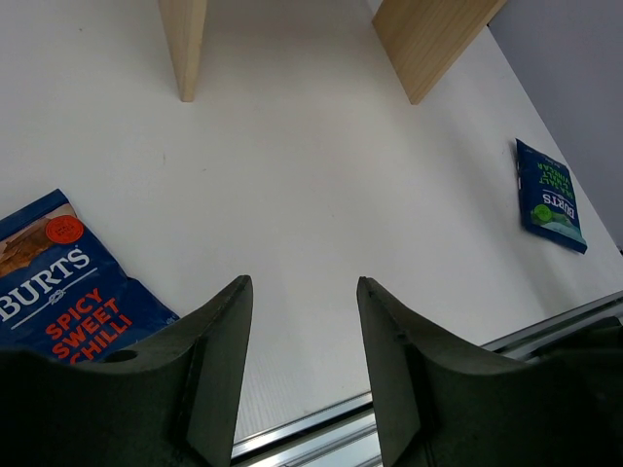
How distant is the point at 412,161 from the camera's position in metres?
0.60

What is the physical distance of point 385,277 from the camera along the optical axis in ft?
1.61

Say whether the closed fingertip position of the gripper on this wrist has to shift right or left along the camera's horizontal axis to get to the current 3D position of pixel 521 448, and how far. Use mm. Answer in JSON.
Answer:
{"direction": "right", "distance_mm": 26}

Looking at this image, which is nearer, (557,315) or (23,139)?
(23,139)

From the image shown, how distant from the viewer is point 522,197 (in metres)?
0.66

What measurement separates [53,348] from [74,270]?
6.8cm

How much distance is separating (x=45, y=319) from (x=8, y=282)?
4.3 cm

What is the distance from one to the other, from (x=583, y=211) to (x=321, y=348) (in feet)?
2.01

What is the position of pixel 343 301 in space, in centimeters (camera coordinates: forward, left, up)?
(45.5, -3.6, -7.7)

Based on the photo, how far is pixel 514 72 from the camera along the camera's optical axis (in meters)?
0.92

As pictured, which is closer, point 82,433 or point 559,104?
point 82,433

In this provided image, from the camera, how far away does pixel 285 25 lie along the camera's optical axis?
0.62 meters

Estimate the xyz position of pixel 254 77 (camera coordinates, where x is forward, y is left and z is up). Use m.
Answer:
(0.549, 0.085, 0.232)

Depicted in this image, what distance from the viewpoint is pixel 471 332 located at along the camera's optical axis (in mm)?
506

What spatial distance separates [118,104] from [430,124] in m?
0.48

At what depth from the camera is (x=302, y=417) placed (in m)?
0.39

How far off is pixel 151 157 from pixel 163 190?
0.150 feet

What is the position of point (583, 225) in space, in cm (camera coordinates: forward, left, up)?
(69.9, -50.4, 2.2)

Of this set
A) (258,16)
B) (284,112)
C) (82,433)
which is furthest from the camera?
(258,16)

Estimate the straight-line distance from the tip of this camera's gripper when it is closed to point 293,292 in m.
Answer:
0.29

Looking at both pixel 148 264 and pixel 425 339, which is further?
pixel 148 264

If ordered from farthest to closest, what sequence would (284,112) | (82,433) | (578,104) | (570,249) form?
(578,104) → (570,249) → (284,112) → (82,433)

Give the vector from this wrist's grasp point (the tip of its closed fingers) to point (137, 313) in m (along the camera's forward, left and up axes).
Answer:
(0.195, 0.158, -0.051)

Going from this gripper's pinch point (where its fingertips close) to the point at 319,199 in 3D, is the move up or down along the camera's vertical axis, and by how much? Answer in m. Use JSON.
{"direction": "up", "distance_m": 0.068}

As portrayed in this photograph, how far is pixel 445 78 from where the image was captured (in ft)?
2.39

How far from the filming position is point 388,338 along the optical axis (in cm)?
9.7

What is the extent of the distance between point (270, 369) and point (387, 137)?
0.40m
